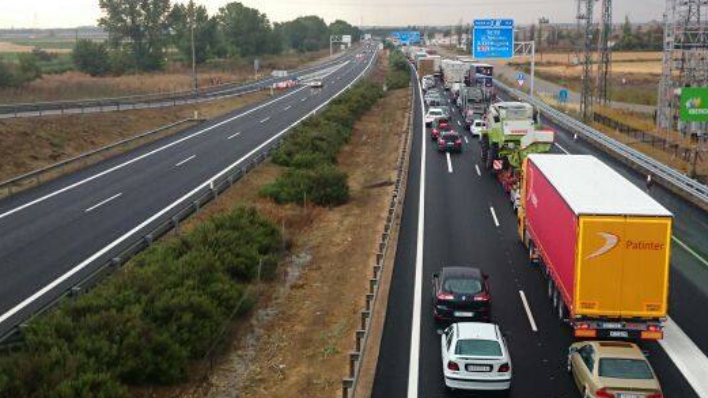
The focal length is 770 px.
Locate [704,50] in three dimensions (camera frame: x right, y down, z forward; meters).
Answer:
(27.10, -11.45, 58.14)

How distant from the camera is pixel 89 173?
144 ft

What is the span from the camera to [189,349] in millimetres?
19186

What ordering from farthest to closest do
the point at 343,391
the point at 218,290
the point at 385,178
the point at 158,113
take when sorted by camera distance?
the point at 158,113 > the point at 385,178 > the point at 218,290 > the point at 343,391

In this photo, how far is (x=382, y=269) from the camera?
2528cm

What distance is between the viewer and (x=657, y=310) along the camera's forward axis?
1774 centimetres

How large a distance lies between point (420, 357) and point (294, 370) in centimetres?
311

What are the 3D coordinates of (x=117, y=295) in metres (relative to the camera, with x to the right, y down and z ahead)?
(-6.16, 2.53, 20.70)

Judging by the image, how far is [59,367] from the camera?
1642 centimetres

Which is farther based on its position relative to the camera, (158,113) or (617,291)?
(158,113)

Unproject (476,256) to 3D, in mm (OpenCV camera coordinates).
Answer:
(4360, 2031, 27238)

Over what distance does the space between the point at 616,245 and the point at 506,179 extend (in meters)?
21.4

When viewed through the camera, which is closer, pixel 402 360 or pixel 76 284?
pixel 402 360

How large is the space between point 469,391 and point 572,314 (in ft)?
11.5

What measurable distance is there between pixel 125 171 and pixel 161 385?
27770 millimetres

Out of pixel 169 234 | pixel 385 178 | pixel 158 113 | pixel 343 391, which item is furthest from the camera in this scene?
pixel 158 113

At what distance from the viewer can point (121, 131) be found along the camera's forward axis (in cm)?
5901

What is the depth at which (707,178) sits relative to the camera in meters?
39.7

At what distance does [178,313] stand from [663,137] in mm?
48247

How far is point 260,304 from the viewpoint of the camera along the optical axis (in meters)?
24.2

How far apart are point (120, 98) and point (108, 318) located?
56866 mm

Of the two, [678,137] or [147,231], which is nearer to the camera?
[147,231]

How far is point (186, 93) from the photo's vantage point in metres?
80.9
